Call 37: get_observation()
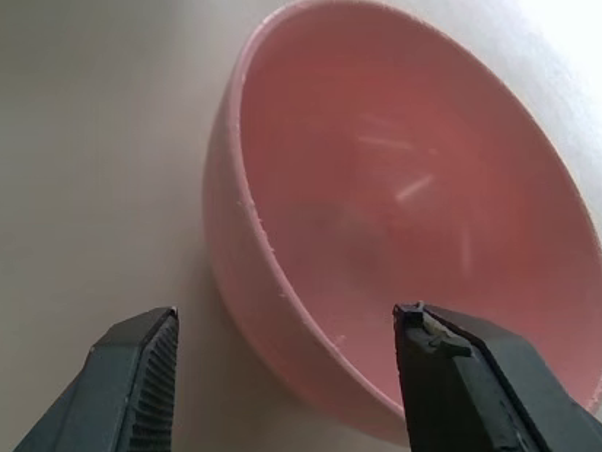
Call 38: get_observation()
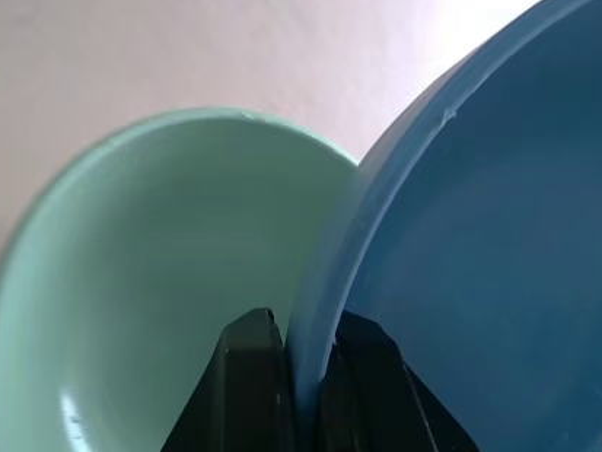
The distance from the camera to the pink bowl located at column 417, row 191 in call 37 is 21.8 cm.
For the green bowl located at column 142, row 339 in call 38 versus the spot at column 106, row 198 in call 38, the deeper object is the green bowl located at column 142, row 339 in call 38.
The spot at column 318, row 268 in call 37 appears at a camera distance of 19.9 cm.
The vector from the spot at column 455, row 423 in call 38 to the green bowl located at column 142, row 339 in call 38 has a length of 10.8 cm.
